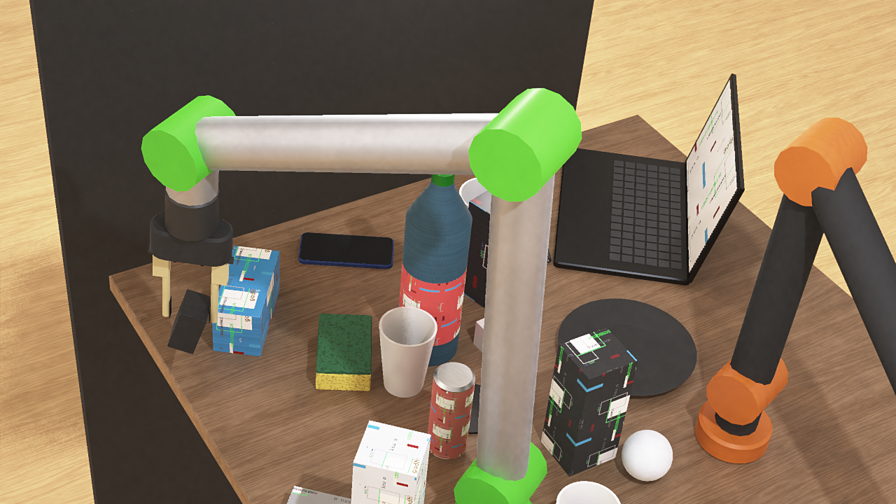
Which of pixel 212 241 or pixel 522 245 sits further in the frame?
pixel 212 241

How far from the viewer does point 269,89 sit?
7.315ft

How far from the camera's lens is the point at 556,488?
5.887 ft

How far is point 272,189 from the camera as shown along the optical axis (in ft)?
7.752

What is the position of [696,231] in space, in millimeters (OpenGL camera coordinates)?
(384, 32, -2150)

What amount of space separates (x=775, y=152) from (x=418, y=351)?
96.74 inches

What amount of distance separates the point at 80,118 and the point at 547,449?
33.50 inches

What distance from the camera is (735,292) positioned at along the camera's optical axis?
2.121 meters

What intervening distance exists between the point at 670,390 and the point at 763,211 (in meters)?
1.972

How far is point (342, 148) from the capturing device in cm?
145.7

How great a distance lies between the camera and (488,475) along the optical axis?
162.1cm

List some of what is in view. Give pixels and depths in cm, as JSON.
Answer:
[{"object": "sponge", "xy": [344, 352], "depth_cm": 190.1}, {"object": "bottle", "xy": [437, 260], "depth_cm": 182.2}]

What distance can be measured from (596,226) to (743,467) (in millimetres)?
505

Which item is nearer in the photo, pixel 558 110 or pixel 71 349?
pixel 558 110

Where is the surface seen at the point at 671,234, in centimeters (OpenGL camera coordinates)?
(35.4, 2.7, -219.7)

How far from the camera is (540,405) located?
1906mm

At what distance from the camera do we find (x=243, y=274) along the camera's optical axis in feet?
6.402
